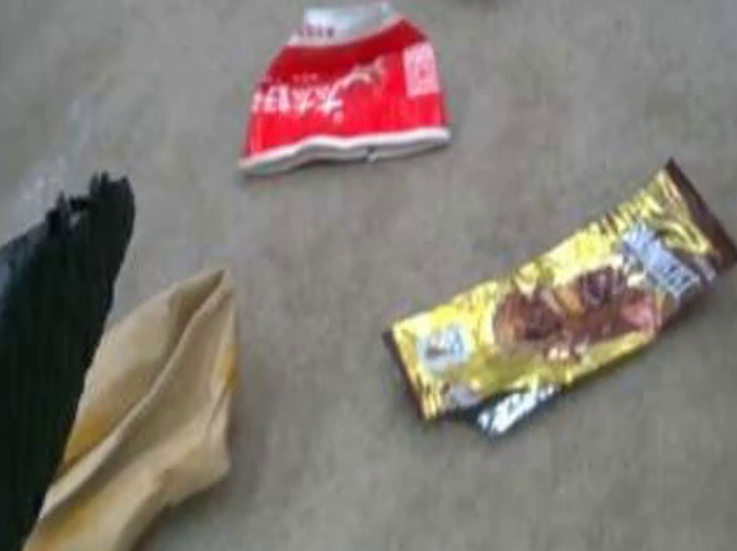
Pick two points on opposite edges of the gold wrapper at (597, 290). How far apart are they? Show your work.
Actual span ≈ 19.7 cm
Edges: (415, 397), (717, 220)
Span in pixels = √((717 - 415)² + (397 - 220)²) = 350 px
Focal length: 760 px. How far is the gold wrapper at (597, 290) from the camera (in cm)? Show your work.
Depth = focal length × actual span / span in pixels = 760 × 19.7 / 350 = 42.8 cm
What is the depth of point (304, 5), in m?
0.77
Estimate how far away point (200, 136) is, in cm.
65.8
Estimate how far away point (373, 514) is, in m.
0.41
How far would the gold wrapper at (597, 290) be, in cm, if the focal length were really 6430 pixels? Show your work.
Depth = focal length × actual span / span in pixels = 6430 × 19.7 / 350 = 361.9 cm
